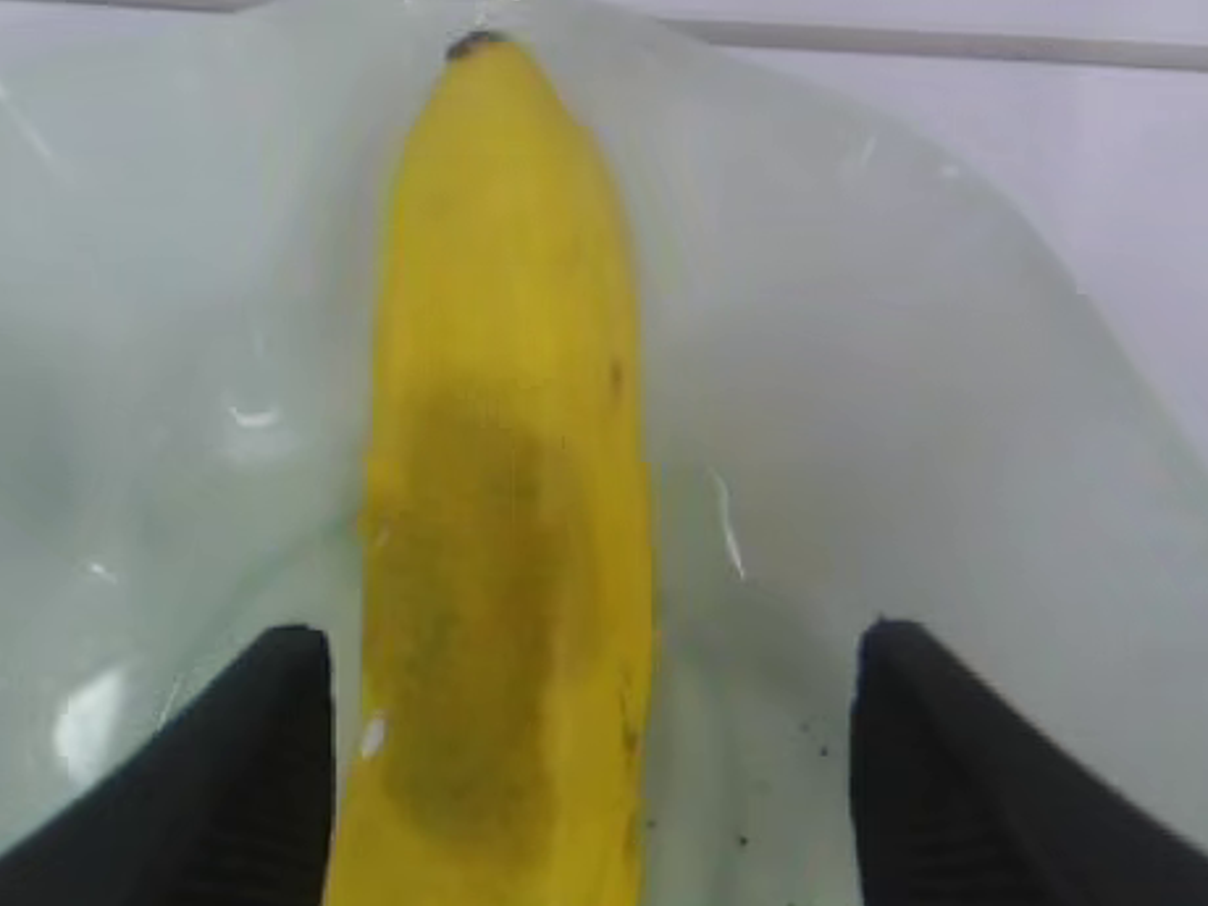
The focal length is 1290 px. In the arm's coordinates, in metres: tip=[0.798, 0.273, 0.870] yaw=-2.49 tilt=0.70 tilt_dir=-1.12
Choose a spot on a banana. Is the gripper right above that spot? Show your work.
Banana: at (508, 552)
Where the gripper would land: (540, 736)
Offset right in the image ≈ -0.004 m
Offset up in the image ≈ 0.021 m
Image right, in the arm's axes = (cos(yaw), sin(yaw)) = (cos(-2.49), sin(-2.49)) = (-0.795, -0.606)
Image up, in the arm's axes = (-sin(yaw), cos(yaw)) = (0.606, -0.795)
Move = offset right × image right + offset up × image up = -0.004 × (-0.795, -0.606) + 0.021 × (0.606, -0.795) = (0.016, -0.014) m
Target = tip + move = (0.798, 0.273) + (0.016, -0.014) = (0.814, 0.259) m
Distance to move = √(0.016² + (-0.014)²) = 0.021 m
Lined up (within 0.02 m)? 0.021 ≥ 0.02, so no
